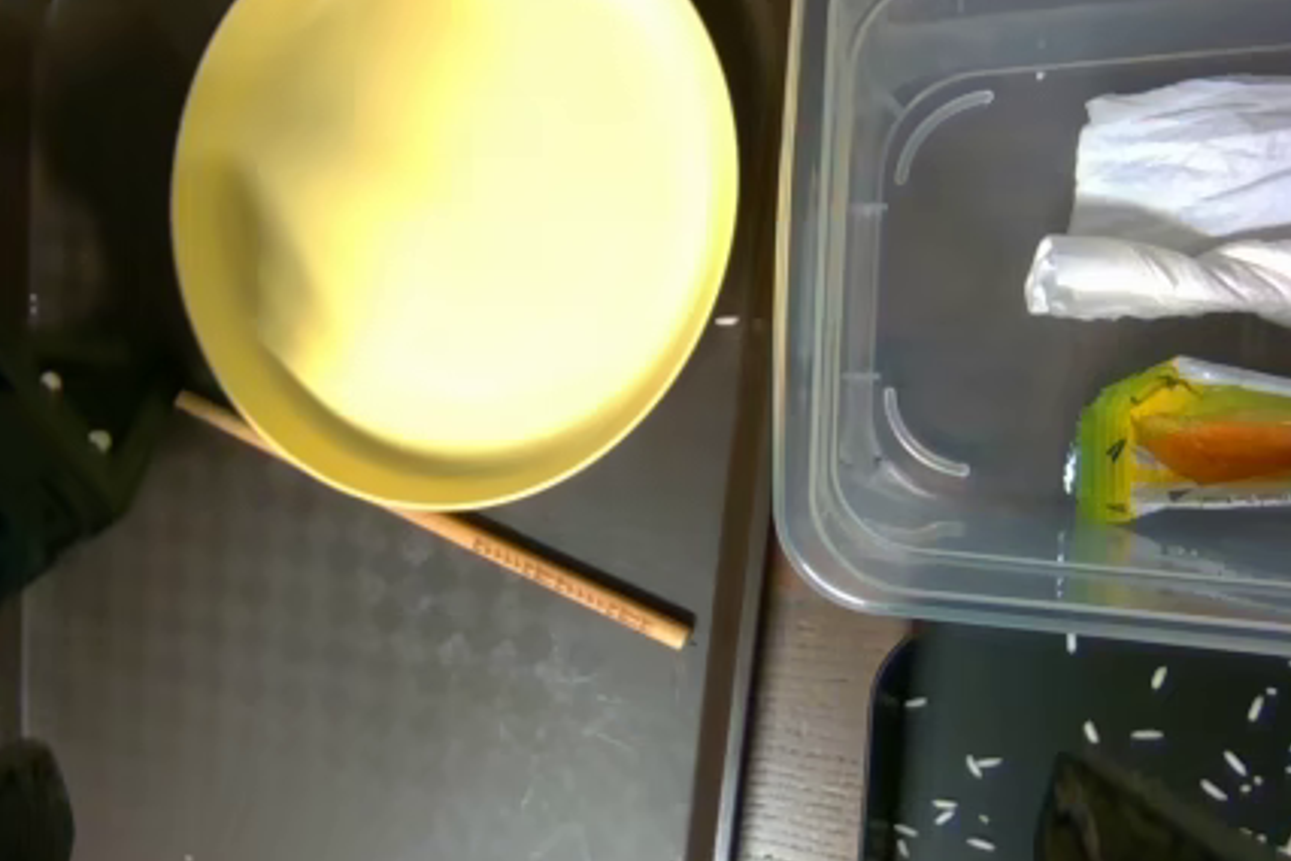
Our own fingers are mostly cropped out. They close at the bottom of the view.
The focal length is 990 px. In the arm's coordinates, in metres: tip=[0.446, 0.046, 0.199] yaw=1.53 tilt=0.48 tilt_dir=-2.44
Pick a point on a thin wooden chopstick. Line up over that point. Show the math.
Thin wooden chopstick: pixel (450, 525)
Spot straight below the gripper: (773, 540)
Error right in the picture ≈ -0.103 m
Error up in the picture ≈ -0.001 m
Picture right, in the arm's axes = (cos(yaw), sin(yaw)) = (cos(1.53), sin(1.53)) = (0.041, 0.999)
Picture up, in the arm's axes = (-sin(yaw), cos(yaw)) = (-0.999, 0.041)
Move = error right * picture right + error up * picture up = -0.103 * (0.041, 0.999) + (-0.001) * (-0.999, 0.041) = (-0.003, -0.103) m
New position = tip + move = (0.446, 0.046) + (-0.003, -0.103) = (0.443, -0.057) m
Distance to move = sqrt((-0.003)^2 + (-0.103)^2) = 0.103 m
Lined up before moving (within 0.02 m)? 0.103 >= 0.02, so no
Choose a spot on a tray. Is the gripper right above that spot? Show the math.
Tray: pixel (404, 768)
Spot straight below the gripper: (773, 540)
Error right in the picture ≈ -0.122 m
Error up in the picture ≈ -0.086 m
Picture right, in the arm's axes = (cos(yaw), sin(yaw)) = (cos(1.53), sin(1.53)) = (0.041, 0.999)
Picture up, in the arm's axes = (-sin(yaw), cos(yaw)) = (-0.999, 0.041)
Move = error right * picture right + error up * picture up = -0.122 * (0.041, 0.999) + (-0.086) * (-0.999, 0.041) = (0.081, -0.125) m
New position = tip + move = (0.446, 0.046) + (0.081, -0.125) = (0.527, -0.079) m
Distance to move = sqrt(0.081^2 + (-0.125)^2) = 0.149 m
Lined up (within 0.02 m)? 0.149 >= 0.02, so no
